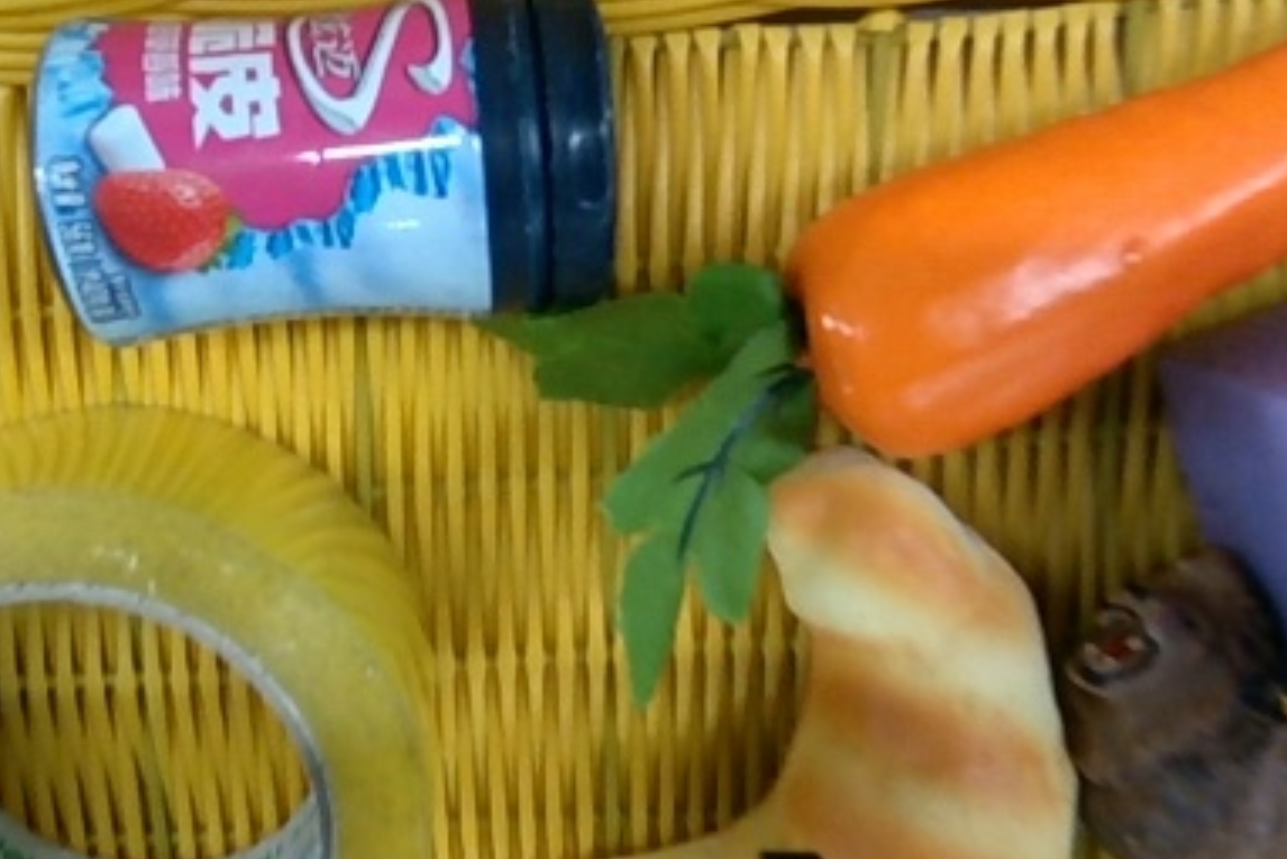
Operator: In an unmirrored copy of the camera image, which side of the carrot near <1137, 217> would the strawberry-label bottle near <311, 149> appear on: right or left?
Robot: left
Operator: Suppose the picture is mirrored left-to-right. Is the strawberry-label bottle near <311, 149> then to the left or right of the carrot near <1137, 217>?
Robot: right
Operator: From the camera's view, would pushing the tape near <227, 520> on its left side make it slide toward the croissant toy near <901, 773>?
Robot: yes
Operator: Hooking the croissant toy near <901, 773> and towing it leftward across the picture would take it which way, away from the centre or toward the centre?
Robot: toward the centre
